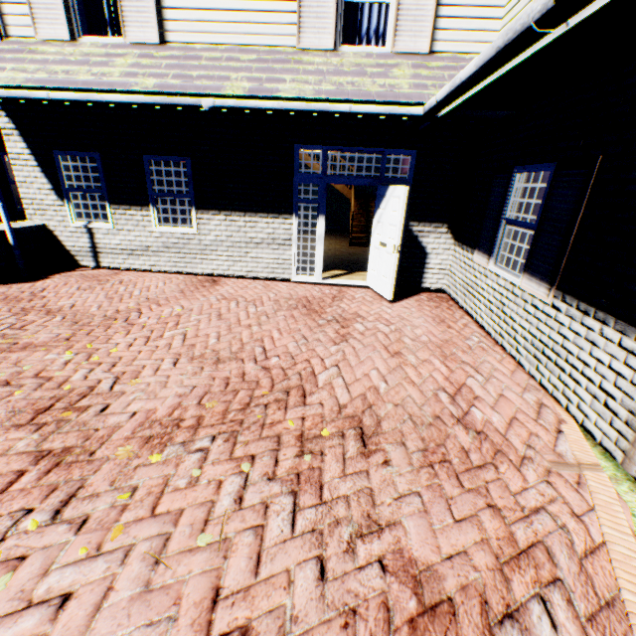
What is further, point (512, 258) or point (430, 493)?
point (512, 258)

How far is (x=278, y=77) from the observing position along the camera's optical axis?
5.53 meters

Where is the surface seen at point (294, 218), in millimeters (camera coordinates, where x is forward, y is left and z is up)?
(7164, 526, 2250)

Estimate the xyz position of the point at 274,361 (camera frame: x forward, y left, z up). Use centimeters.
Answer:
(421, 57, -57)

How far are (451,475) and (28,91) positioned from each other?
8.21 metres

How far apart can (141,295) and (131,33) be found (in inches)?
193

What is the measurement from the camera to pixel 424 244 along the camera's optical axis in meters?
7.23

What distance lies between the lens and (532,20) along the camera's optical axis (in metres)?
2.19

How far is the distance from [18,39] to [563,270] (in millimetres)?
10287

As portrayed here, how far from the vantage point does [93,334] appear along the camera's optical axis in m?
4.55

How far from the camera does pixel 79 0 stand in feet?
27.5

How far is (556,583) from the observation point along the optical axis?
1.92 meters

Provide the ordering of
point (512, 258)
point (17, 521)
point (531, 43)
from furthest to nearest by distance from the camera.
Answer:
point (512, 258), point (531, 43), point (17, 521)

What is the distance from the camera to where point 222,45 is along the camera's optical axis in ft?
19.8

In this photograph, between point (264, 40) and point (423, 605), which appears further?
point (264, 40)

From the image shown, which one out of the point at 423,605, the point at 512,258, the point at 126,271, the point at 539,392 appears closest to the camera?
the point at 423,605

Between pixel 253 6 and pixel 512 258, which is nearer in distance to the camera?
pixel 253 6

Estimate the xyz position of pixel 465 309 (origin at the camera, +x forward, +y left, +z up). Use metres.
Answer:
(6.32, -2.93, 0.17)

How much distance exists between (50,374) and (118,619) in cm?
289

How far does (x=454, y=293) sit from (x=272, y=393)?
5.06m

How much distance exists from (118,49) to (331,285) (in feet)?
20.3

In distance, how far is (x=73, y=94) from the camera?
525 cm

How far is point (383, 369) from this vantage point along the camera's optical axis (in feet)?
13.8
